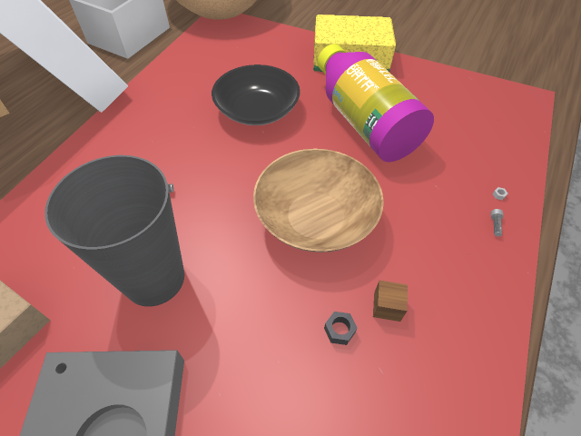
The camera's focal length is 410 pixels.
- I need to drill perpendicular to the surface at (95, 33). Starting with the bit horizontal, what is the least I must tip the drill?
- ~0 deg.
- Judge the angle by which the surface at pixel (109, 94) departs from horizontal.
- ~90 deg.
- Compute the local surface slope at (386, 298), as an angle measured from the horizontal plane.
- ~0 deg.
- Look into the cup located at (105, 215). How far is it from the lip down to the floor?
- ~9.1 centimetres.
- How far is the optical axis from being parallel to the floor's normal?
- ~35 deg.
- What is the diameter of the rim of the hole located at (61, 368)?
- ~0.6 centimetres.
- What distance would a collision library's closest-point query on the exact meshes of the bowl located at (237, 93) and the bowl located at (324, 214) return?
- ~5.5 centimetres.
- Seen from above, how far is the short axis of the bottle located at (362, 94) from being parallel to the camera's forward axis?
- ~63 deg.
